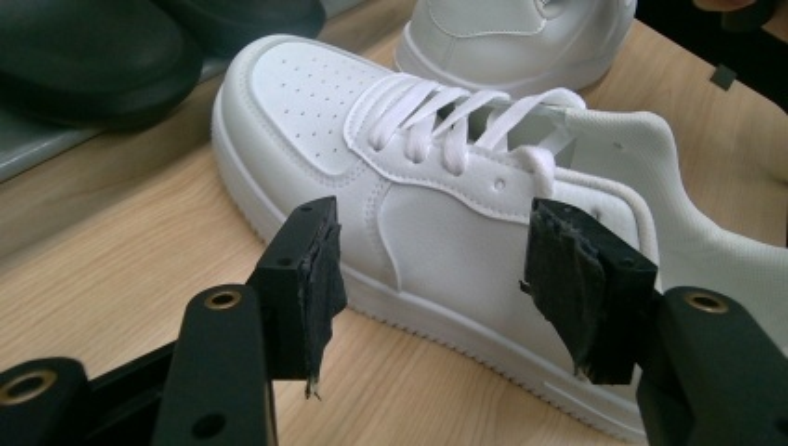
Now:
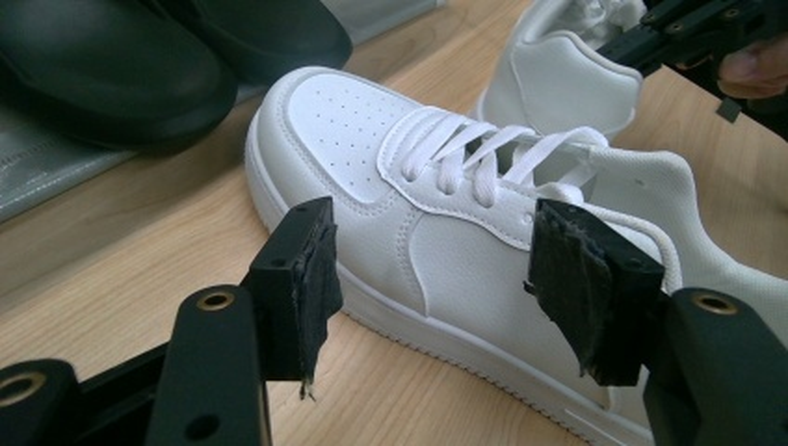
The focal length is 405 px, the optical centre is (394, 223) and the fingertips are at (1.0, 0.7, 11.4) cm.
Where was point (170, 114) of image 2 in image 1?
[130, 87]
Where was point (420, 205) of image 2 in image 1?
[389, 175]
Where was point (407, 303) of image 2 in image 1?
[379, 278]
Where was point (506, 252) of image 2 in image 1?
[478, 221]
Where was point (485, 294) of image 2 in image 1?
[459, 266]
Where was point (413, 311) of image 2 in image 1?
[385, 285]
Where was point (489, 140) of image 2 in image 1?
[461, 105]
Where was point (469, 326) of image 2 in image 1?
[443, 299]
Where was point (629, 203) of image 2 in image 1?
[605, 166]
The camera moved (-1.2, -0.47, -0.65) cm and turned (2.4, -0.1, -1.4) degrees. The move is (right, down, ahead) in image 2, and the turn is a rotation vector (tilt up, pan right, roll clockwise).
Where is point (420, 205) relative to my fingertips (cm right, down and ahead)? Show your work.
Same point in image 1: (389, 175)
Lens distortion: small
Corrected for the turn = (389, 175) rotated by (-2.4, 0.1, 1.4) degrees = (391, 192)
Parallax in x = 391 - 420 = -29 px
Pixels from centre = 391 - 394 = -3 px
Depth = (focal length * move right - pixels from centre * move ahead) / parallax = (405 * (-1.2) - (-3) * (-0.65)) / (-29) = (-486 - 1.95) / (-29) = -487.95 / (-29) = 16.8 cm
Right of the camera = (x - centre x) * depth / focal length = (420 - 394) * 16.8 / 405 = 1.1 cm
Down from the camera = (y - centre y) * depth / focal length = (205 - 223) * 16.8 / 405 = -0.7 cm
From the fingertips = (right, down, depth) - fingertips = (1.1, -0.7, 16.8) - (1.0, 0.7, 11.4) = (0.1, -1.4, 5.4) cm
Between the fingers? no
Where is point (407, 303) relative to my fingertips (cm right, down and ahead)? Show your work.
Same point in image 1: (379, 278)
Lens distortion: small
Corrected for the turn = (379, 278) rotated by (-2.4, 0.1, 1.4) degrees = (378, 295)
Parallax in x = 378 - 407 = -29 px
Pixels from centre = 378 - 394 = -16 px
Depth = (focal length * move right - pixels from centre * move ahead) / parallax = (405 * (-1.2) - (-16) * (-0.65)) / (-29) = (-486 - 10.4) / (-29) = -496.4 / (-29) = 17.1 cm
Right of the camera = (x - centre x) * depth / focal length = (407 - 394) * 17.1 / 405 = 0.5 cm
Down from the camera = (y - centre y) * depth / focal length = (303 - 223) * 17.1 / 405 = 3.4 cm
From the fingertips = (right, down, depth) - fingertips = (0.5, 3.4, 17.1) - (1.0, 0.7, 11.4) = (-0.5, 2.7, 5.7) cm
Between the fingers? no
